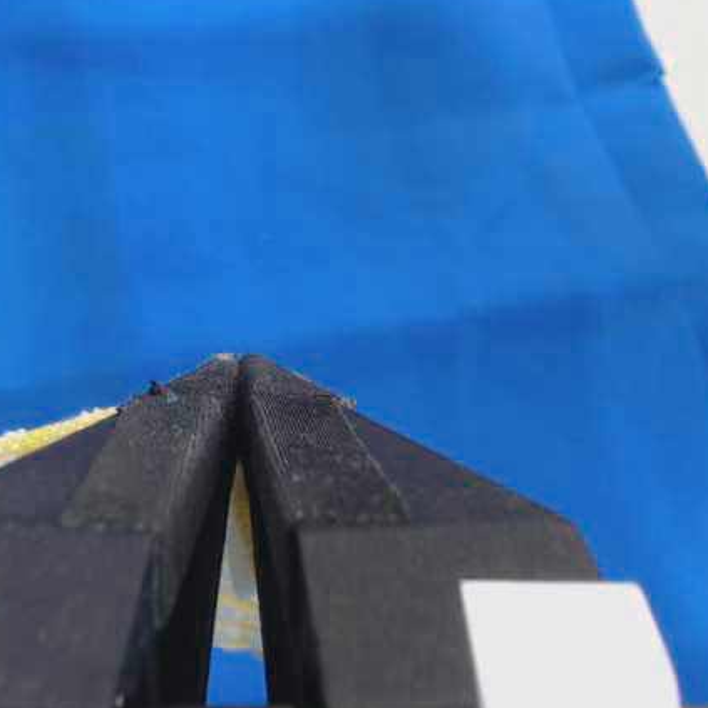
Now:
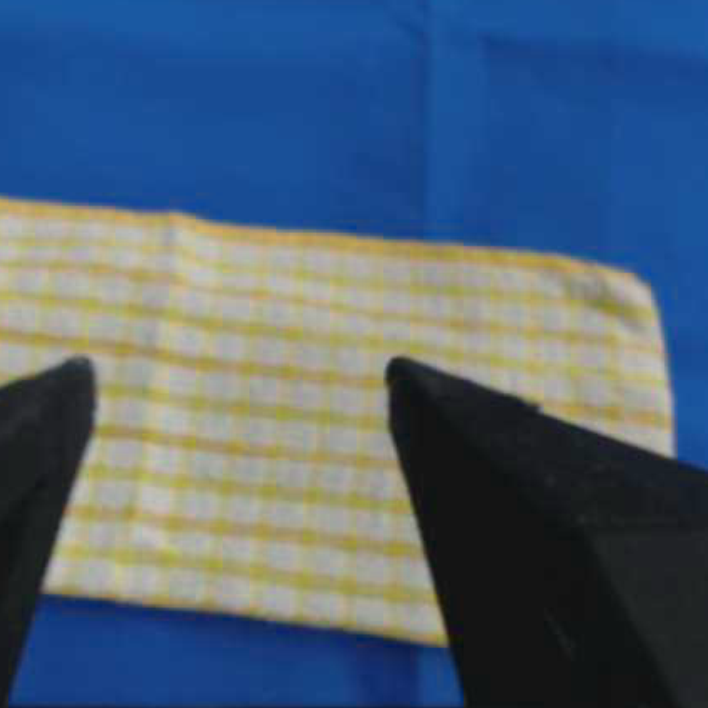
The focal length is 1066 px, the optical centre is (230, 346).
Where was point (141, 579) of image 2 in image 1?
out of view
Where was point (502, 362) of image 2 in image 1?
out of view
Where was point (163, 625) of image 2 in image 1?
out of view
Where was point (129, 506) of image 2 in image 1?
out of view
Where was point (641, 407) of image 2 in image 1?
out of view
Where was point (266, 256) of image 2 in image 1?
out of view
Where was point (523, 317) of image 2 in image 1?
out of view
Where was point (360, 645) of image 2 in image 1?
out of view
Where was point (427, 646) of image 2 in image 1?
out of view
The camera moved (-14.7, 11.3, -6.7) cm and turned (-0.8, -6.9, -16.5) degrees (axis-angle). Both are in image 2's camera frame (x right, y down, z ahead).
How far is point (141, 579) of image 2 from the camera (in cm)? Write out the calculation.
Match in image 1: out of view, so can't triangulate
Estimated depth ≈ 30.7 cm
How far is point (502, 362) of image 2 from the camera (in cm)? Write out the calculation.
Match in image 1: out of view, so can't triangulate
Estimated depth ≈ 34.3 cm
